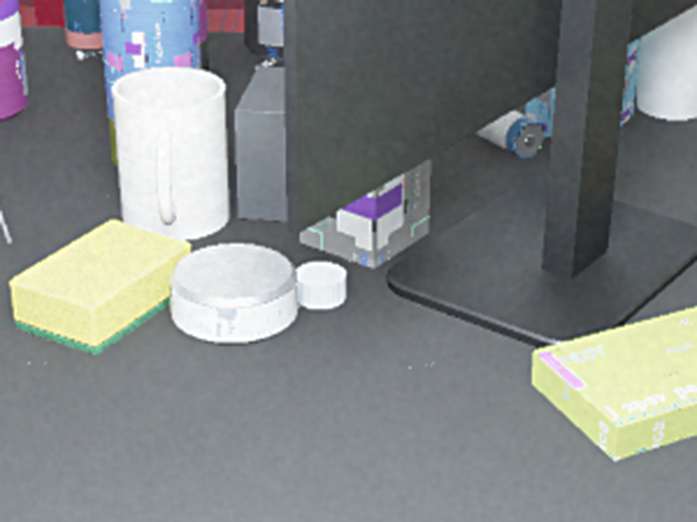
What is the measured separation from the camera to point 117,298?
3.244ft

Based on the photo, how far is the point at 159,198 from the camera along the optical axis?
3.524 feet

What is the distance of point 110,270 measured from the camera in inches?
39.82

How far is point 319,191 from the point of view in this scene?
32.17 inches

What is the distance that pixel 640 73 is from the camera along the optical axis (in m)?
1.348

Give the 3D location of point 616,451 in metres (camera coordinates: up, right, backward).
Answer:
(-0.114, 0.160, -0.879)

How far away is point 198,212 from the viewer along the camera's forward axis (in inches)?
44.27

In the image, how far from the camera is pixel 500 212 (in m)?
1.153

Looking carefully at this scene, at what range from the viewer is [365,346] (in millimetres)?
997

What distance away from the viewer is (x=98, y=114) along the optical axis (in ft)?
4.386
